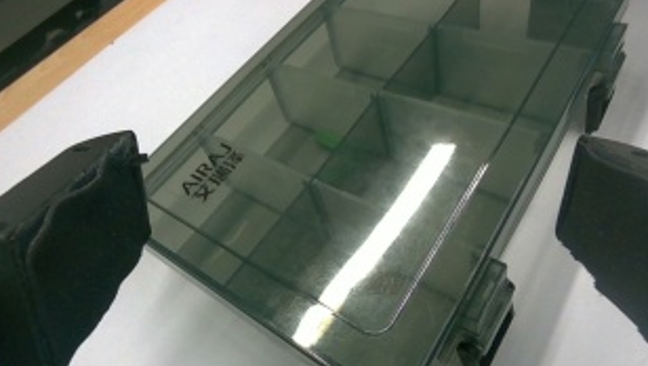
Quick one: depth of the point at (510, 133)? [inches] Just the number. 6.0
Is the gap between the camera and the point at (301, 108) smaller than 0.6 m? Yes
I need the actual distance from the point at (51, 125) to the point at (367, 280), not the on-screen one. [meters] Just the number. 0.269
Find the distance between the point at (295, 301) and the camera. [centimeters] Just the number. 13.4
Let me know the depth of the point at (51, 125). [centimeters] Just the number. 30.4
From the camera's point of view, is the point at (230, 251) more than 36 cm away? No
